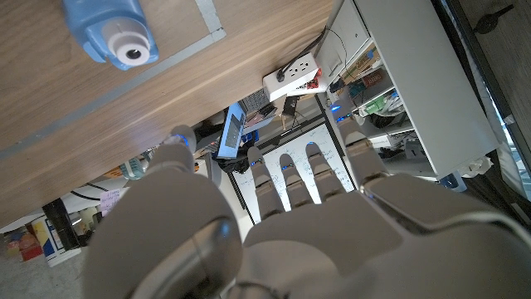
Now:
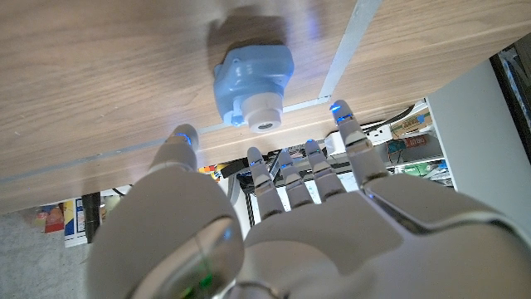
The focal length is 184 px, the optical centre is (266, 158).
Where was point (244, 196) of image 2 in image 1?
[227, 176]
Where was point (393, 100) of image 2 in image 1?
[297, 24]
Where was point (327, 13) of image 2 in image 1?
out of view
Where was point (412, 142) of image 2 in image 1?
[370, 81]
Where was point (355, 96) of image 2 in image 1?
[251, 25]
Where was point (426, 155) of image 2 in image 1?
[382, 89]
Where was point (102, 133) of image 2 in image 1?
[0, 110]
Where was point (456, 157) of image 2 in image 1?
[404, 82]
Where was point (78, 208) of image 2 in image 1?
[50, 228]
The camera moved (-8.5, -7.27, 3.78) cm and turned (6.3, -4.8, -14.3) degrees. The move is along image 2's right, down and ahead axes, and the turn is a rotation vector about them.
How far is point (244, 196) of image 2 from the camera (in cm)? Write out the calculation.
Same point in image 1: (227, 176)
Lens distortion: small
With the camera's turn undone = (227, 176) rotated by (-6.3, 4.8, 14.3) degrees = (237, 188)
Parallax in y = 188 - 196 = -8 px, too small to triangulate
Estimated depth: about 210.6 cm
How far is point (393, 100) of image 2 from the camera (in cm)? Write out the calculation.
Same point in image 1: (297, 24)
Lens distortion: small, but non-square pixels can throw off triangulation
Estimated depth: about 32.0 cm
